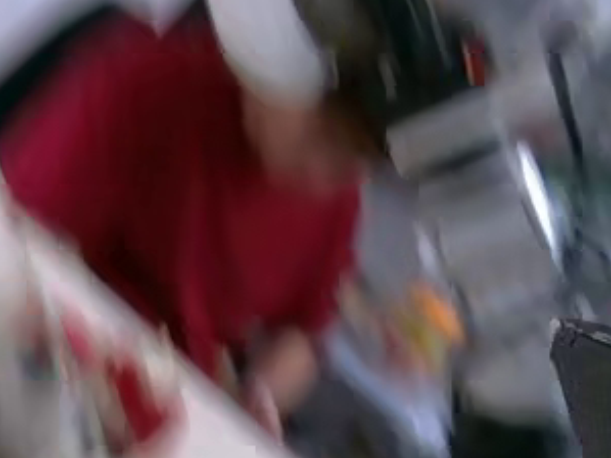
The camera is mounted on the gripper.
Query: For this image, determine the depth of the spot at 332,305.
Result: 99.6 cm
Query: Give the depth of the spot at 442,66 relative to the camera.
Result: 30.7 cm
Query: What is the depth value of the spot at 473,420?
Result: 41.2 cm
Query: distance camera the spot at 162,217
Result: 87.2 cm
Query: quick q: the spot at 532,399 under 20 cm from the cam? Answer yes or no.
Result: No
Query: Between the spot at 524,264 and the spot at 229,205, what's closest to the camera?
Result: The spot at 524,264
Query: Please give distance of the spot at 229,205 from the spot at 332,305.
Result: 20.2 cm
